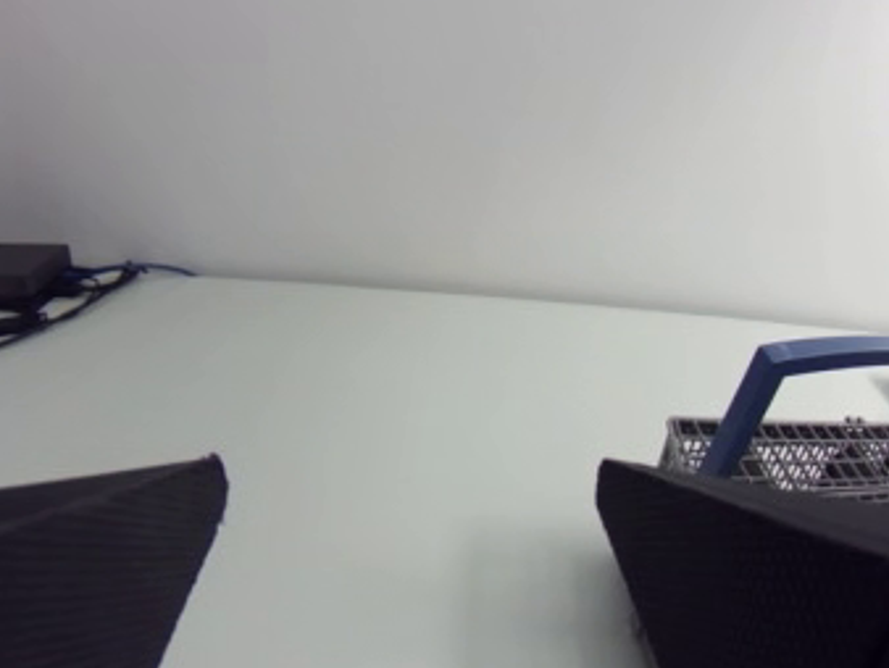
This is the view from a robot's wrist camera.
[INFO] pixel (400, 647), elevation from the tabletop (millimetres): 0
